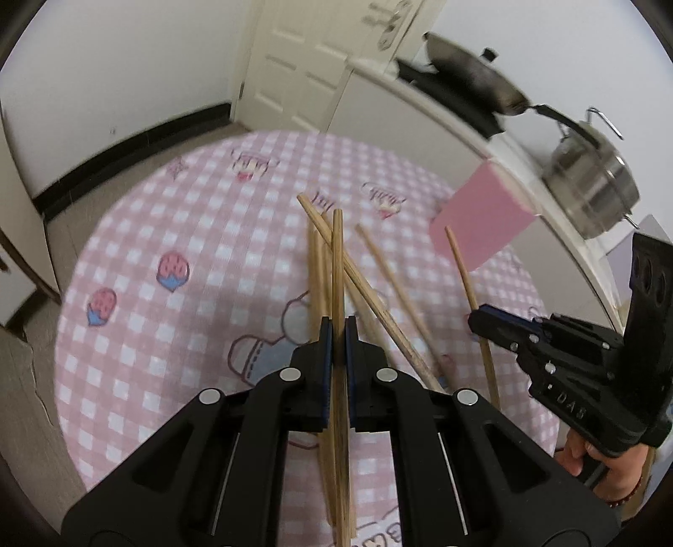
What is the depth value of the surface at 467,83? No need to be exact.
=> 0.44 meters
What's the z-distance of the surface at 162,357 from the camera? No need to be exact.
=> 0.13 meters
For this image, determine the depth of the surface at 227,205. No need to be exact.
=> 0.21 meters
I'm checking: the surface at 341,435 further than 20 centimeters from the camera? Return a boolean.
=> false
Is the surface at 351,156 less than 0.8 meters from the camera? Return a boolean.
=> true
